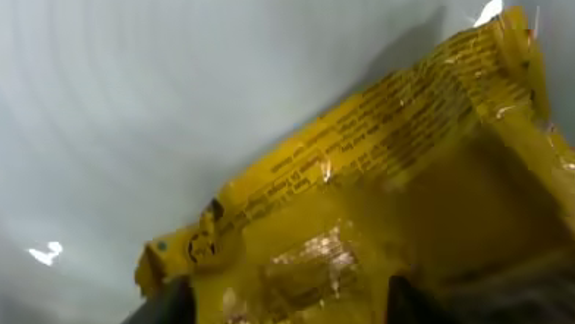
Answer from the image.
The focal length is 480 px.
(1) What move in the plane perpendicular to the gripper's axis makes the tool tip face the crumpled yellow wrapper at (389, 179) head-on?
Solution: 0.9 inches to the right / 0.7 inches up
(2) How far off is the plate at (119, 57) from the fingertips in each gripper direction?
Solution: 1.5 inches to the left / 1.5 inches up / 1.4 inches forward
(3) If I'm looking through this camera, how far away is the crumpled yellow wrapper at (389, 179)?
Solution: 4.1 inches
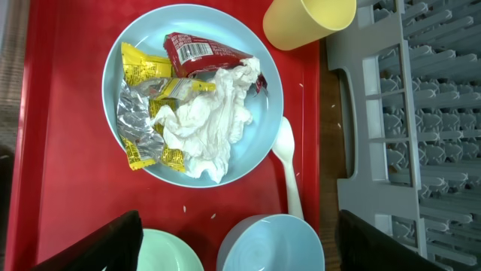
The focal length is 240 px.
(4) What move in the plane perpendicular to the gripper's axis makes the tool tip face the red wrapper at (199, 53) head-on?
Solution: 1.5 inches to the left / 1.7 inches up
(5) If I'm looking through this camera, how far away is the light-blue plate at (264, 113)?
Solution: 11.4 inches
